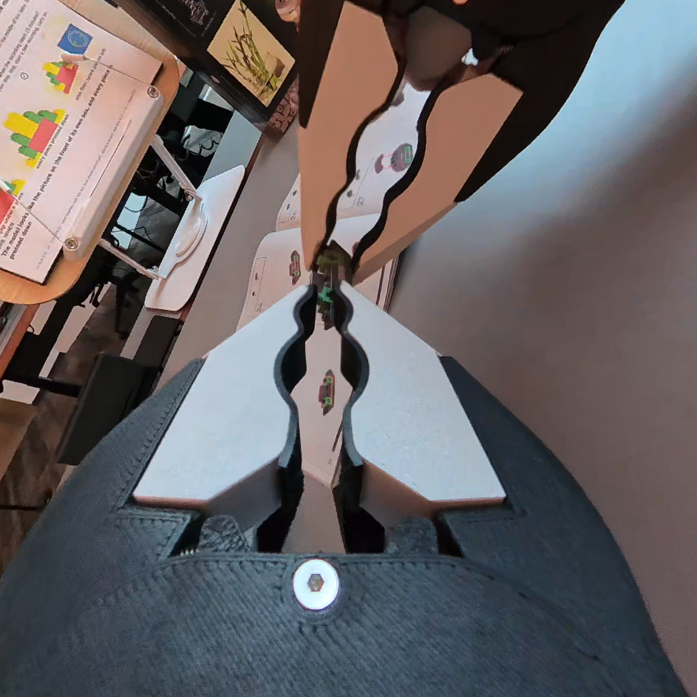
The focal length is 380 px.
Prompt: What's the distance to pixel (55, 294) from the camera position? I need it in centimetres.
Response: 37.3 centimetres

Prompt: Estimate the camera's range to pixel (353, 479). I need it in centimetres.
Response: 7.8 centimetres

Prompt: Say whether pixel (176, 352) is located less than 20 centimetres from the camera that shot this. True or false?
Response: false

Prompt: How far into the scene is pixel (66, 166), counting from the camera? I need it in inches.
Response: 14.4 inches

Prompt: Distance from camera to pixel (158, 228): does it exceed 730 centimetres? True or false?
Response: false

